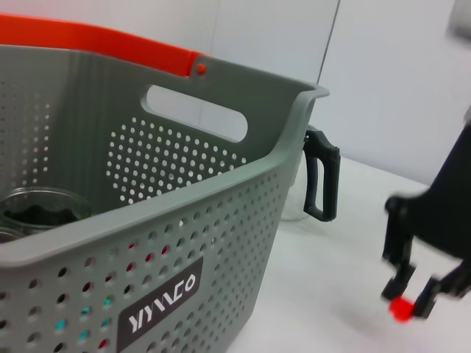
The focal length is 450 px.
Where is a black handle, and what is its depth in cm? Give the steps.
Location: (318, 147)
Endpoints: (321, 131), (322, 220)
Span in the image = √((322 - 321)² + (220 - 131)²) = 89 px
Actual span ≈ 10.6 cm
Depth = focal length · actual span / span in the image = 450 · 10.6 / 89 = 53.6 cm
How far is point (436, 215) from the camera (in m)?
0.323
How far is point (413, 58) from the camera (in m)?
0.828
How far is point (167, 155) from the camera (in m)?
0.419
